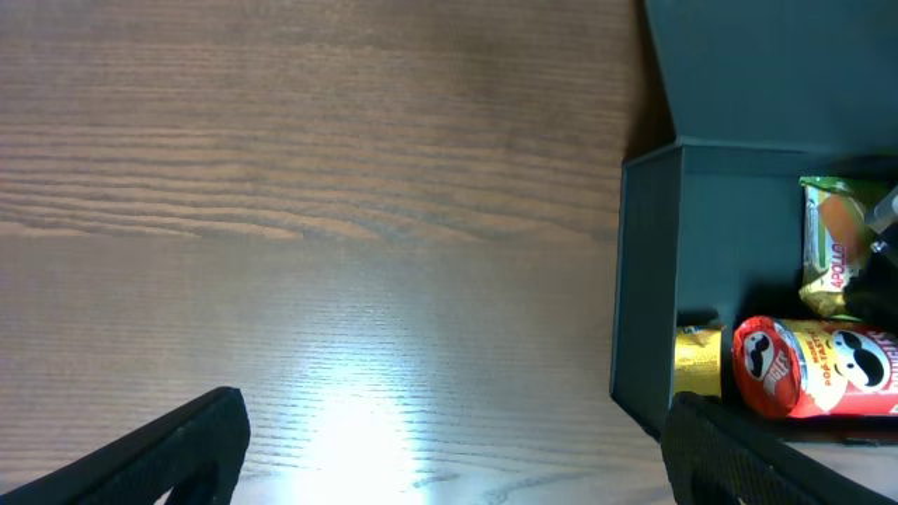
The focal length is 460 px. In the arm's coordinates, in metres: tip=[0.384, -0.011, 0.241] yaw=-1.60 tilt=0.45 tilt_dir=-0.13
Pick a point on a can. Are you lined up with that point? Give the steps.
Can: pixel (813, 372)
Going straight down, the gripper lands at: (433, 296)
Error right in the image ≈ 0.239 m
Error up in the image ≈ -0.041 m
Image right, in the arm's axes = (cos(yaw), sin(yaw)) = (cos(-1.60), sin(-1.60)) = (-0.029, -1.000)
Image up, in the arm's axes = (-sin(yaw), cos(yaw)) = (1.000, -0.029)
Move = error right * image right + error up * image up = 0.239 * (-0.029, -1.000) + (-0.041) * (1.000, -0.029) = (-0.048, -0.238) m
Target = tip + move = (0.384, -0.011) + (-0.048, -0.238) = (0.336, -0.249) m
Length of the move = sqrt((-0.048)^2 + (-0.238)^2) = 0.243 m
Lined up (within 0.02 m)? 0.243 >= 0.02, so no
